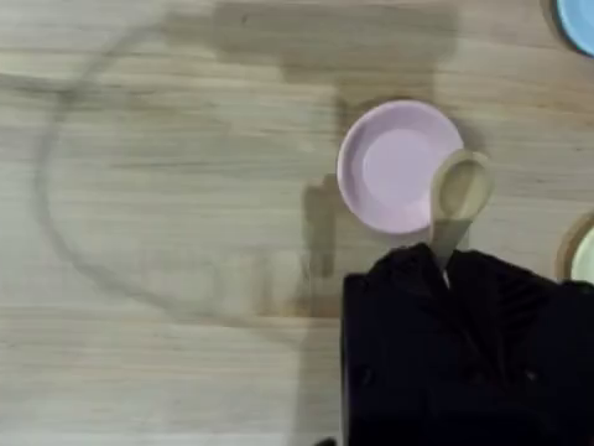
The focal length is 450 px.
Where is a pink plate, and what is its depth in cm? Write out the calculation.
Position in the image: (397, 167)
Endpoints: (366, 224), (425, 103)
Apparent size = √((425 - 366)² + (224 - 103)²) = 135 px
True size ≈ 7.9 cm
Distance from the camera = focal length · true size / apparent size = 450 · 7.9 / 135 = 26.3 cm
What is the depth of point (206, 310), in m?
0.293
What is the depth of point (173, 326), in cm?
29.3
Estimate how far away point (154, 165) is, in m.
0.265
